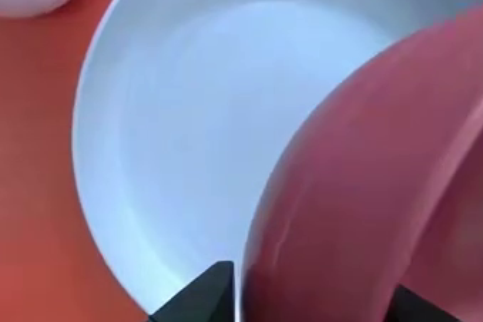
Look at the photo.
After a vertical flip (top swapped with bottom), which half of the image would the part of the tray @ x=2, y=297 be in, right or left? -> left
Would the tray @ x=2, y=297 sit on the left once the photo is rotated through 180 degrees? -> no
